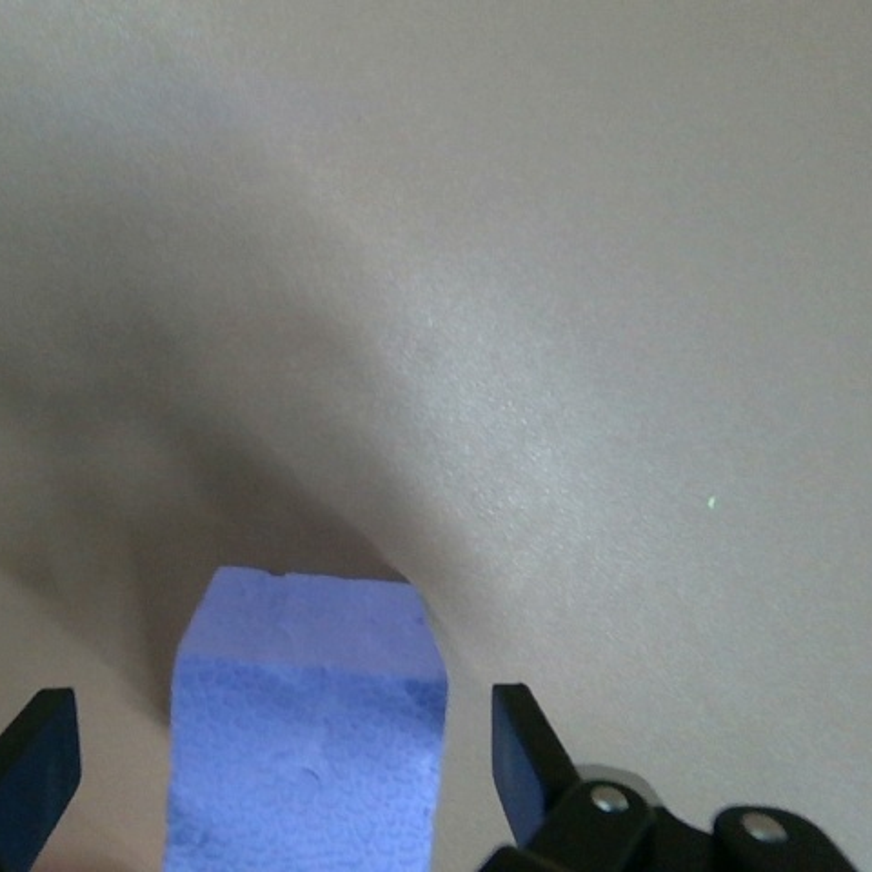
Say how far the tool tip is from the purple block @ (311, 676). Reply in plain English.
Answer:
Straight-line range from the fingertips to the purple block @ (311, 676): 2 centimeters.
